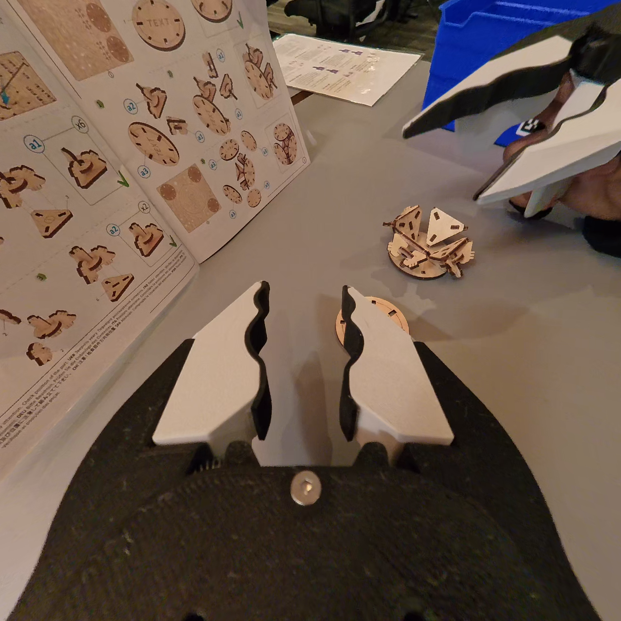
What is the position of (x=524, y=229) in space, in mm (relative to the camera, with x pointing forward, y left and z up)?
(244, -201, 76)

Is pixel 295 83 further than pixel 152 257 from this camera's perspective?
Yes

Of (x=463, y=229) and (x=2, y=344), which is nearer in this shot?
(x=2, y=344)

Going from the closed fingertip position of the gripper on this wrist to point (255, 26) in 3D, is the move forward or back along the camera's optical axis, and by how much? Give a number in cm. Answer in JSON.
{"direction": "forward", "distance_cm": 6.2}

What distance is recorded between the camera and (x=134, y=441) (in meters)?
0.06

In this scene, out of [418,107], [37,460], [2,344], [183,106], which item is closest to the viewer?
[2,344]

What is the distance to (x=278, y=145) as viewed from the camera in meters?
0.26

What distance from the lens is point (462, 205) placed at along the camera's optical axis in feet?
0.86

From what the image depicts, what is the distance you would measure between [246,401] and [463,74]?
15.78 inches

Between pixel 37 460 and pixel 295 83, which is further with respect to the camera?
pixel 295 83

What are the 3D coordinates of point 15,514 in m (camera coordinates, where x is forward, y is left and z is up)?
(0.138, 0.156, -0.108)

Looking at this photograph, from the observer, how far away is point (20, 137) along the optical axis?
0.12 m

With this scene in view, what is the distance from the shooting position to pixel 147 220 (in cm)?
18.0

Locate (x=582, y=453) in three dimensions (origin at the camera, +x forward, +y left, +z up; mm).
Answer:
(150, -156, -82)

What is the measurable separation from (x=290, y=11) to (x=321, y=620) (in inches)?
98.25

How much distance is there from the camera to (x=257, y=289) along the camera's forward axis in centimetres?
12.2

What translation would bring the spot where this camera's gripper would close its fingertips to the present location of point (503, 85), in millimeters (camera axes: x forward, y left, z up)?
(3, -115, 120)

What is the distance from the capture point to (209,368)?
81 mm

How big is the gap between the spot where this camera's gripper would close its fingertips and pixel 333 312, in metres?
0.05

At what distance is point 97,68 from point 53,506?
0.789 feet

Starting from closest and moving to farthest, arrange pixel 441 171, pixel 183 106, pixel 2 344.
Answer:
pixel 2 344 → pixel 183 106 → pixel 441 171

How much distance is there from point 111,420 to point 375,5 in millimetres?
2580

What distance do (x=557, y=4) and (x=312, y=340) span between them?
0.54 m

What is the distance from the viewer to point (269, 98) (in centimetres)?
24.0

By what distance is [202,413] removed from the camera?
6.8cm

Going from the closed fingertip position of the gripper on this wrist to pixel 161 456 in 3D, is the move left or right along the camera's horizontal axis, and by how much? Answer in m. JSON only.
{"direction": "left", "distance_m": 0.034}

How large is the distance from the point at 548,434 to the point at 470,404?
138mm
